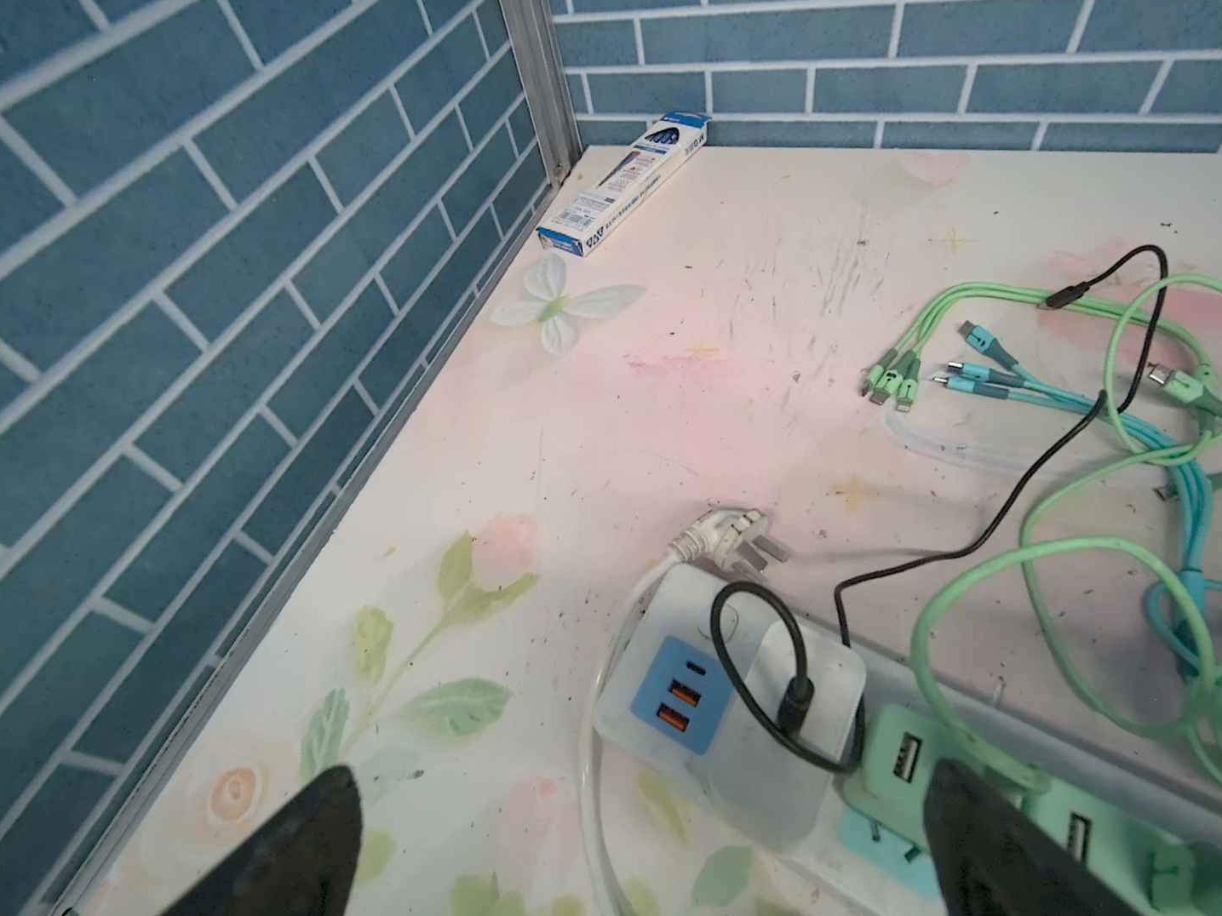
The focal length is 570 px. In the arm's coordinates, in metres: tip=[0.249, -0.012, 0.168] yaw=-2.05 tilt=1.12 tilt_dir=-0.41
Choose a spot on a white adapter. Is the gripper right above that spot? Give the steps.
White adapter: pixel (673, 715)
Where the gripper would land: (685, 869)
Error right in the picture: about -0.001 m
Error up in the picture: about 0.046 m
Picture right, in the arm's axes = (cos(yaw), sin(yaw)) = (cos(-2.05), sin(-2.05)) = (-0.461, -0.887)
Picture up, in the arm's axes = (-sin(yaw), cos(yaw)) = (0.887, -0.461)
Move = error right * picture right + error up * picture up = -0.001 * (-0.461, -0.887) + 0.046 * (0.887, -0.461) = (0.041, -0.020) m
New position = tip + move = (0.249, -0.012) + (0.041, -0.020) = (0.290, -0.032) m
Length of the move = sqrt(0.041^2 + (-0.020)^2) = 0.046 m
Lined up (within 0.02 m)? 0.046 >= 0.02, so no
